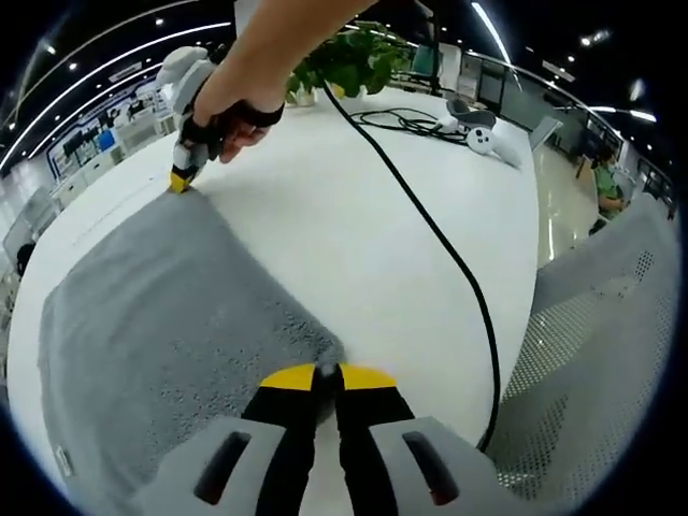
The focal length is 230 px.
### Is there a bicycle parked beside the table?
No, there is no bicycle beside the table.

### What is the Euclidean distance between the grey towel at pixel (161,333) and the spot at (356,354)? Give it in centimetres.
Measured in 3D, the distance from the grey towel at pixel (161,333) to the spot at (356,354) is 14.2 cm.

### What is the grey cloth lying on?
The white table

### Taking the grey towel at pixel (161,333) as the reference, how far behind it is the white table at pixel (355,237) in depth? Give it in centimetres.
The extra depth of the white table at pixel (355,237) over the grey towel at pixel (161,333) is 7.6 cm.

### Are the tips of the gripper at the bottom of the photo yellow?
Yes, the gripper's tips are yellow.

